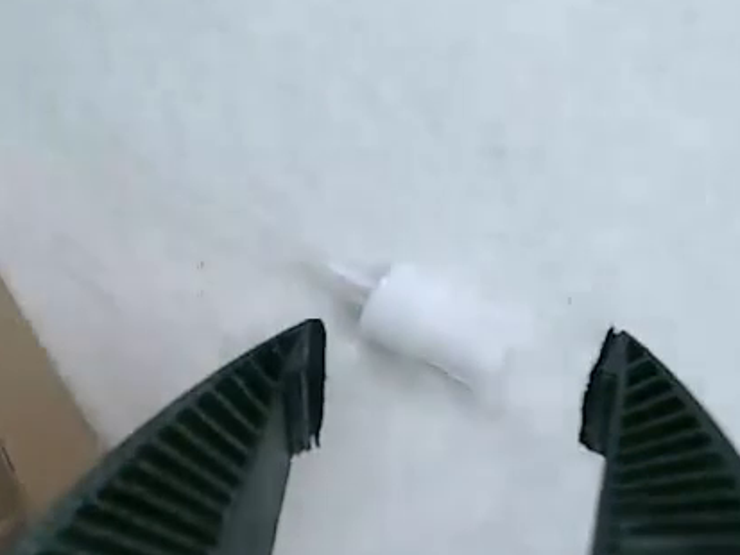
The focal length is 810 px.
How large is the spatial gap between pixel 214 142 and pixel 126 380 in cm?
8.2

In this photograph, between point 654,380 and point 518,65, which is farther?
point 518,65

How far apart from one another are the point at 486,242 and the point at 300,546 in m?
0.105

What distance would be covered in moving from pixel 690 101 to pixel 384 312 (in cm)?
11.1

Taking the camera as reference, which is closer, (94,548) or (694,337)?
(94,548)

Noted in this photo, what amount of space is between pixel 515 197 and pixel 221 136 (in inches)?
3.91

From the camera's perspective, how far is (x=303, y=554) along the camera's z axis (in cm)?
23.7

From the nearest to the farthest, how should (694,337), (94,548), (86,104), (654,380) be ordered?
1. (94,548)
2. (654,380)
3. (694,337)
4. (86,104)

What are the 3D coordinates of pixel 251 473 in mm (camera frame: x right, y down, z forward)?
(-15, 25, 105)

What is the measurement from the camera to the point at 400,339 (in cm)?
23.3

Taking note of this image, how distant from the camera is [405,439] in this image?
23.7 cm

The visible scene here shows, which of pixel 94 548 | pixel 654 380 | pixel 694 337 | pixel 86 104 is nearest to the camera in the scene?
pixel 94 548

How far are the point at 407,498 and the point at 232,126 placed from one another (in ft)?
0.434

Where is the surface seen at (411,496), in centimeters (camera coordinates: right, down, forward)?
(1.2, 6.3, 23.3)

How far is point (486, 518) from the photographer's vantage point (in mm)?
228

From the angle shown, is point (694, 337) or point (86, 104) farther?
point (86, 104)

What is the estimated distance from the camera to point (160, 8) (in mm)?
284

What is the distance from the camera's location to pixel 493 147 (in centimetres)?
24.9

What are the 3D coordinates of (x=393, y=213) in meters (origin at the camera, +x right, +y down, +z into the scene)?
(0.007, -0.020, 0.251)

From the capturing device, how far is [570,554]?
22.2 centimetres

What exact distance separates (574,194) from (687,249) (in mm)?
36

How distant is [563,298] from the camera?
0.235 metres

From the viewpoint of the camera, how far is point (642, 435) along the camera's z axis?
0.103 metres
